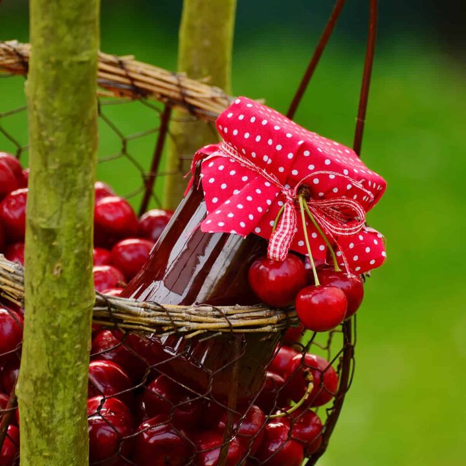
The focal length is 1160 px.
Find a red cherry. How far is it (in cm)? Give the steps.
Pixel: (277, 279)
Edge pixels: (249, 283), (305, 275)
Span in pixels = √((305 − 249)² + (283 − 275)²) = 57 px
Real span ≈ 2.5 cm
Distance = focal length × real span ÷ span in pixels = 1160 × 2.5 ÷ 57 = 50.9 cm
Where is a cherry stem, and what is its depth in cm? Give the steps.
Pixel: (307, 240)
Edge pixels: (299, 196), (316, 285)
Span in pixels = √((316 − 299)² + (285 − 196)²) = 91 px
Real span ≈ 4.0 cm
Distance = focal length × real span ÷ span in pixels = 1160 × 4.0 ÷ 91 = 51.0 cm
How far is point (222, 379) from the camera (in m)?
0.53
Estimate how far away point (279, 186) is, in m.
0.52
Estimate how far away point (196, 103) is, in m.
0.69
